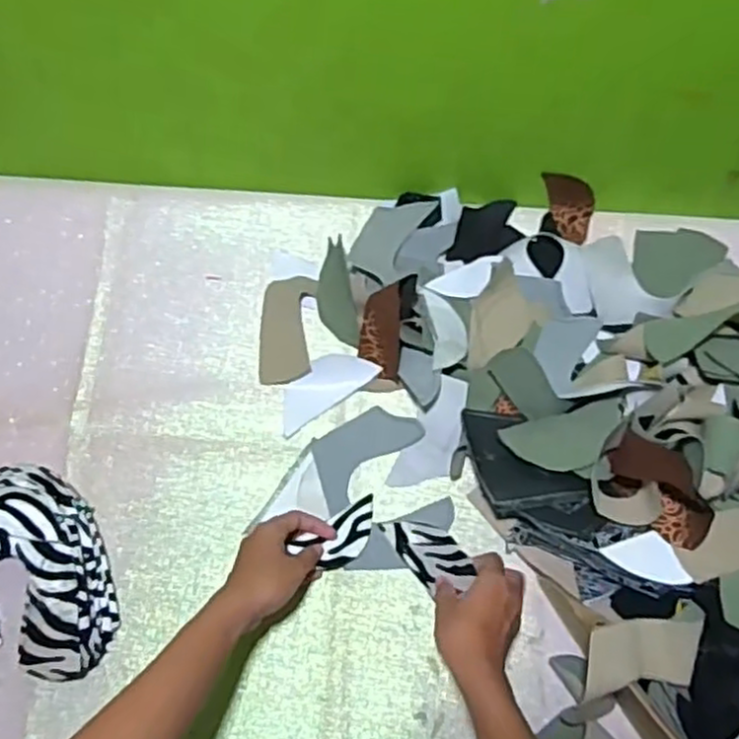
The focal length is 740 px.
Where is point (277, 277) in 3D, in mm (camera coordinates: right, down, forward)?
(-97, -90, 765)

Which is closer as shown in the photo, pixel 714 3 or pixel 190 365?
pixel 714 3

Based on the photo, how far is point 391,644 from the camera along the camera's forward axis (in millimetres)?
638

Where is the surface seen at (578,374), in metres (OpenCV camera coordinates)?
(0.193, 0.009, 0.699)

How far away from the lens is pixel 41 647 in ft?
1.924

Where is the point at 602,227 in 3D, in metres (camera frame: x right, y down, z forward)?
(0.245, -0.146, 0.811)

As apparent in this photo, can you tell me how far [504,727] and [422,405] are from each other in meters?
0.294

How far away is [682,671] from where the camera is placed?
544 millimetres

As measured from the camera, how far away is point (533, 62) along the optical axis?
64.5cm

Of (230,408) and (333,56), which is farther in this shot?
(230,408)

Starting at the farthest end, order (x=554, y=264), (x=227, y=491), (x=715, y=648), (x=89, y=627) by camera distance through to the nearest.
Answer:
(x=554, y=264) > (x=227, y=491) > (x=89, y=627) > (x=715, y=648)

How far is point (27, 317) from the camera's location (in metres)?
0.742

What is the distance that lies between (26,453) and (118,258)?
0.727 ft

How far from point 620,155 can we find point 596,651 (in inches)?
18.26

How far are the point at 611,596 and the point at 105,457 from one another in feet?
1.542

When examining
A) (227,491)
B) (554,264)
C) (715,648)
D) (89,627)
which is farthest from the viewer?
(554,264)

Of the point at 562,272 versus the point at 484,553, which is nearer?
the point at 484,553

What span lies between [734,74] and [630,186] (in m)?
0.151

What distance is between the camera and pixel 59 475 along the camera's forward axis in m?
0.677

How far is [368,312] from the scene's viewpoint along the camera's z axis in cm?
71.0

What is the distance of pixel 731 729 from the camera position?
0.499 meters

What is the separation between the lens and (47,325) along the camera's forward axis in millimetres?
739

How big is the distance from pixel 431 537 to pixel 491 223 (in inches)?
13.25
